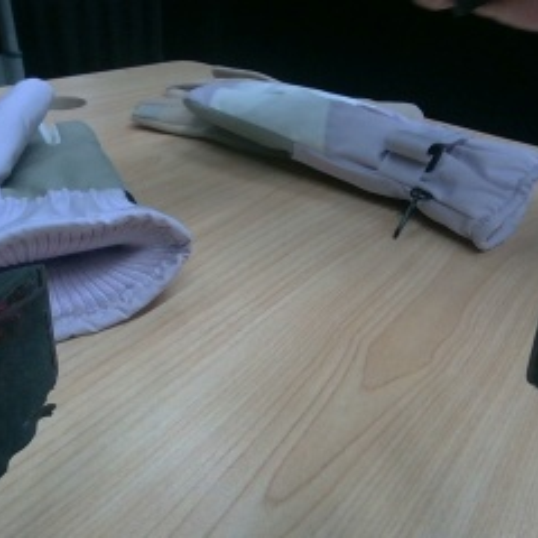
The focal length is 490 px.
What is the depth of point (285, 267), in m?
0.24
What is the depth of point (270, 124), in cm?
31.8
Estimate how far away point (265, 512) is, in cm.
13.4
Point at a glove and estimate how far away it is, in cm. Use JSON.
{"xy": [409, 160], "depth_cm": 28.2}
